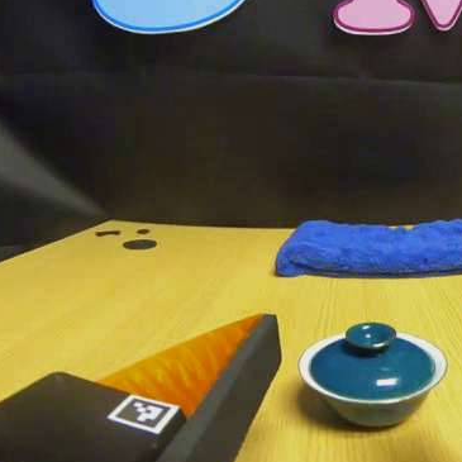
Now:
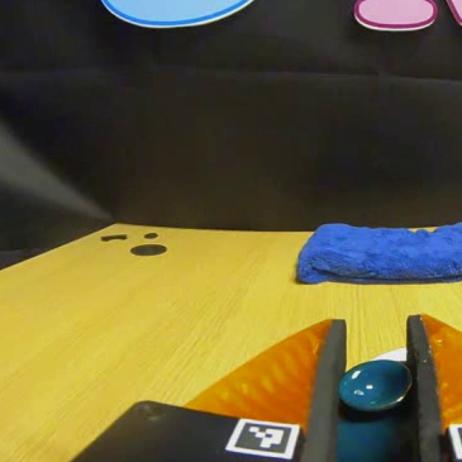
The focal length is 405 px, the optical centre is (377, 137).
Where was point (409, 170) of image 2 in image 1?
[389, 169]
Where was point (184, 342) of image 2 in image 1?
[164, 327]
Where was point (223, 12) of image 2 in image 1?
[209, 18]
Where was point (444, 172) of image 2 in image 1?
[424, 172]
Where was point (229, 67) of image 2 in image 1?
[216, 71]
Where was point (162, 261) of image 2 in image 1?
[151, 255]
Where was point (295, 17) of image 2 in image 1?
[279, 21]
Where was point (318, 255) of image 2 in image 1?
[296, 249]
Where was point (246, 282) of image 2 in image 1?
[228, 275]
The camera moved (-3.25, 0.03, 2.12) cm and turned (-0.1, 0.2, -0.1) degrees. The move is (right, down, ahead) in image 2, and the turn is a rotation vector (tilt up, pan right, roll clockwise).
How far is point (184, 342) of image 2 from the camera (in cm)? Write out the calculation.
Same point in image 1: (164, 327)
Lens distortion: too large to triangulate
Estimated depth ≈ 27.1 cm
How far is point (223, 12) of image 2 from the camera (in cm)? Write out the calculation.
Same point in image 1: (209, 18)
Lens distortion: too large to triangulate
Estimated depth ≈ 52.6 cm
